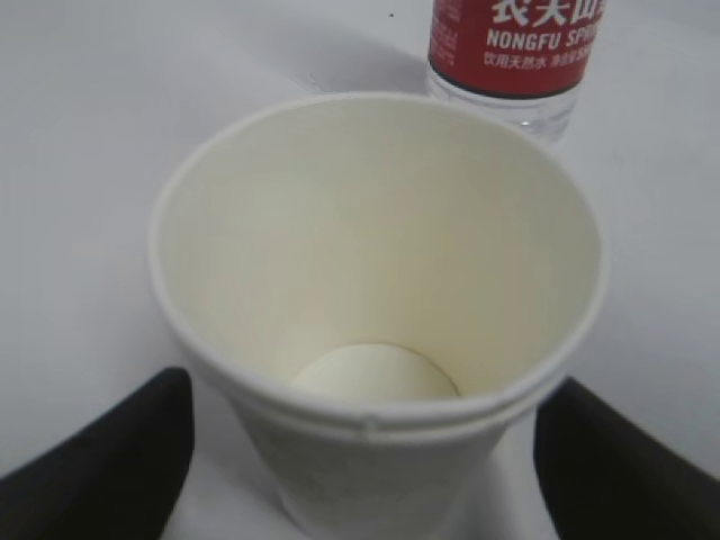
Query: Estimate the cup's position minus the fingertip point, component-wise along the camera axes x forward, y right, z down, in mm.
Result: (10, -7, -39)
Query: Tell me where the bottle is, measured from the fingertips: x, y, z in mm, camera axes x forward, y right, z down.
Result: (77, 50, -100)
